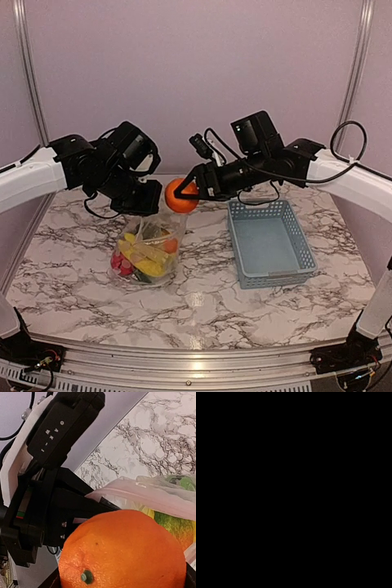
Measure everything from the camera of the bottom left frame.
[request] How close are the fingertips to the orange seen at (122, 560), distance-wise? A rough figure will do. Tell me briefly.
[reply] The straight-line distance between the gripper tips and the orange seen at (122, 560) is 35 mm.
